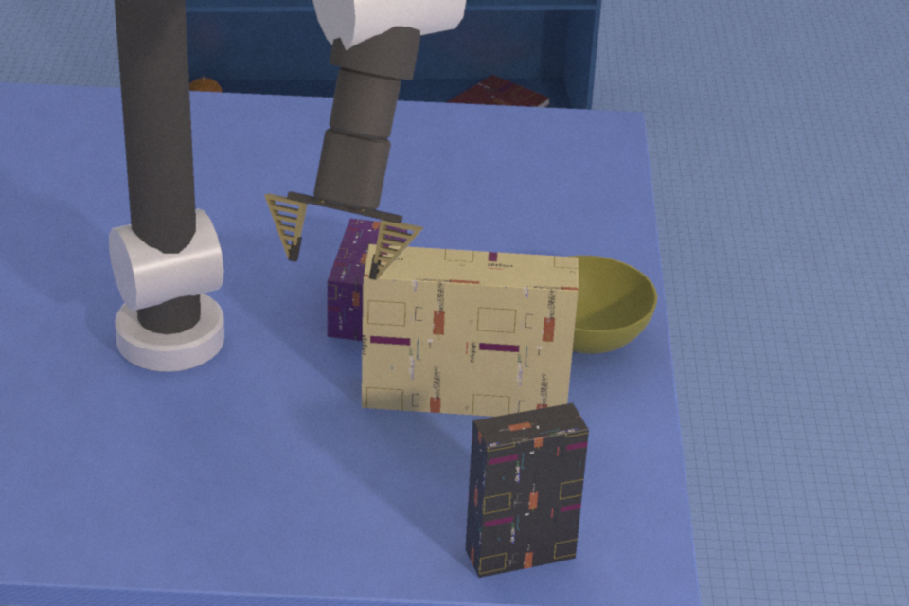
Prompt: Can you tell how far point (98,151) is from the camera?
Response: 2.38 meters.

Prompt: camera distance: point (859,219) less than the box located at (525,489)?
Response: No.

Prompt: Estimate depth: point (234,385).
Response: 2.01 meters.

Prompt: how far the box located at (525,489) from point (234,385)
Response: 0.41 meters.

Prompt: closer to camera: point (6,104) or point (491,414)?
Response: Point (491,414).

